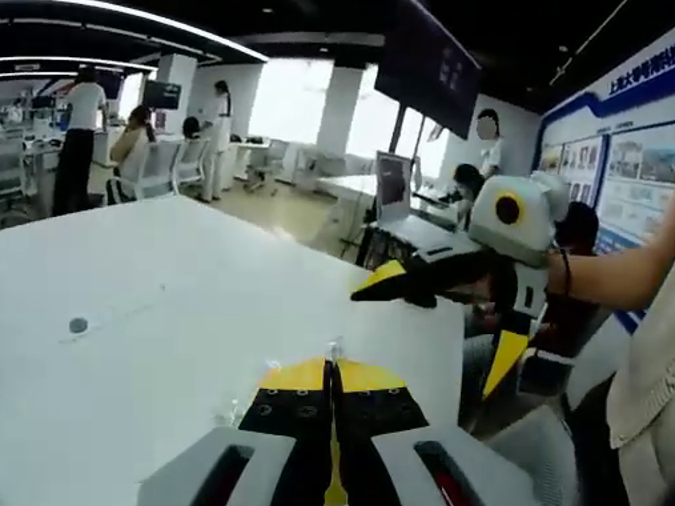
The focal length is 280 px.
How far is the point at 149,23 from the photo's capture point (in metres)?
2.836

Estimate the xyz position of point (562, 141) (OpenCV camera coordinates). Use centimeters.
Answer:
(286.1, -130.8, 249.3)

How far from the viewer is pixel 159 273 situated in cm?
55.0

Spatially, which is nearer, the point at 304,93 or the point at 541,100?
the point at 541,100

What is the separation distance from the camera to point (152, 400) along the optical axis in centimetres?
28.2

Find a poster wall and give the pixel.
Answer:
[645, 175]

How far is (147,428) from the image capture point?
0.790ft

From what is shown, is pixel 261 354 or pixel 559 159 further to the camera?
pixel 559 159

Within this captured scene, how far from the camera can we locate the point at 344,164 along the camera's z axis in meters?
4.746

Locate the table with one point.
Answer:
(99,374)

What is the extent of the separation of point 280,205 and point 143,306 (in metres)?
3.845

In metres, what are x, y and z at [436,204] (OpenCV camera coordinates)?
(0.639, -0.306, 1.729)

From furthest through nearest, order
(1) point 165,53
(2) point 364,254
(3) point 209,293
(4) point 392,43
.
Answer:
(1) point 165,53, (2) point 364,254, (4) point 392,43, (3) point 209,293

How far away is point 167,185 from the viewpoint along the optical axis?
2.139 meters

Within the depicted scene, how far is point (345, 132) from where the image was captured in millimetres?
4762

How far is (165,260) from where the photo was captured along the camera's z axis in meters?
0.610

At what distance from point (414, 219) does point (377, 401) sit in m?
1.118

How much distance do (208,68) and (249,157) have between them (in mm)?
3128

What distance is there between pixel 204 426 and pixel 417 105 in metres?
0.947
